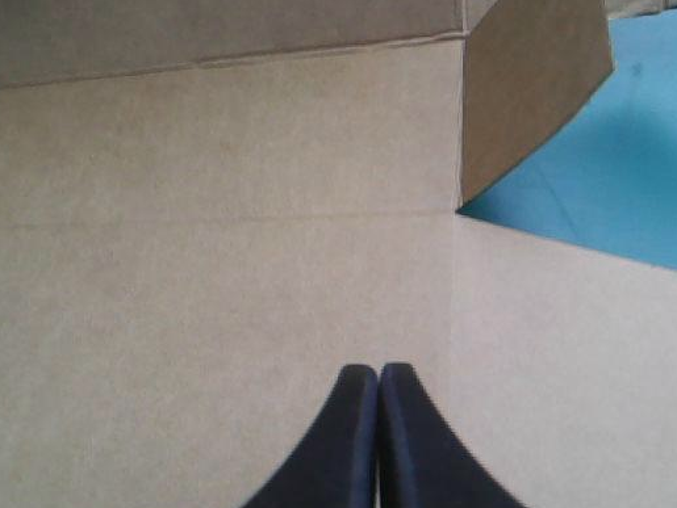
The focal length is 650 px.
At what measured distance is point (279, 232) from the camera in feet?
1.014

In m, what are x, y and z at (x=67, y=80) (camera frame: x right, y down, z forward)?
(-0.160, -0.103, 0.392)

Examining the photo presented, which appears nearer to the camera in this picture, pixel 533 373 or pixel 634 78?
pixel 533 373

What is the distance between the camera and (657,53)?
0.362m

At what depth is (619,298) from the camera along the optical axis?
0.276m

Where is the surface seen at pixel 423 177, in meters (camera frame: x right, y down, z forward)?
(0.042, -0.038, 0.318)

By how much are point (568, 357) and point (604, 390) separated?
0.059 feet

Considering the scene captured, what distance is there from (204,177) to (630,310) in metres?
0.211

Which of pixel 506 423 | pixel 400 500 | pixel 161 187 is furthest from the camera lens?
pixel 161 187

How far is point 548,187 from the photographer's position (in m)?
0.314

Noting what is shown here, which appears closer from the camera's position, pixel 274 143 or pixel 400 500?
pixel 400 500

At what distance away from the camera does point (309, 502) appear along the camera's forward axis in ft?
0.249

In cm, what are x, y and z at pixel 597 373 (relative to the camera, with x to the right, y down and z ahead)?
(10.4, 4.8, 25.8)

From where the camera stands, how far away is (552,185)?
1.032 ft

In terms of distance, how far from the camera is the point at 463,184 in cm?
31.2

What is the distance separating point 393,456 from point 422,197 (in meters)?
0.232

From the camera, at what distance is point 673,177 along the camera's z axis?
31.1 centimetres

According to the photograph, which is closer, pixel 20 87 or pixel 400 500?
pixel 400 500

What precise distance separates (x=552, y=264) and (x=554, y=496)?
0.330 ft

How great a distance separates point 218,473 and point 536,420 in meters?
0.122

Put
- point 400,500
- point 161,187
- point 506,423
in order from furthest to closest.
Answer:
point 161,187, point 506,423, point 400,500

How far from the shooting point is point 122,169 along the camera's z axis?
1.130 feet

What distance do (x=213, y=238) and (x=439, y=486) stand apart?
247 millimetres
